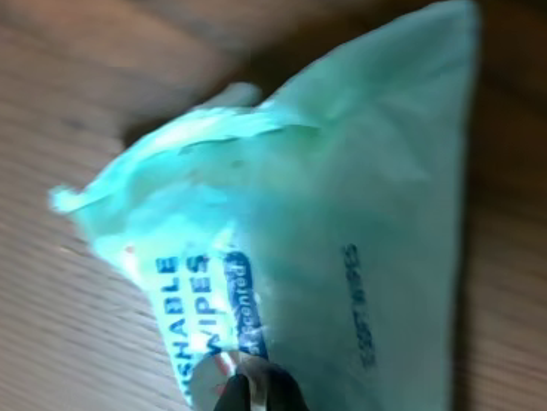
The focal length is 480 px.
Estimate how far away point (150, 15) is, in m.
0.101
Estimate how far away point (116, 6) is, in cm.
10.2
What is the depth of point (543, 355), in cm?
10.9
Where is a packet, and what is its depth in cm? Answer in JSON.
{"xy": [272, 214], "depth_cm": 9.8}
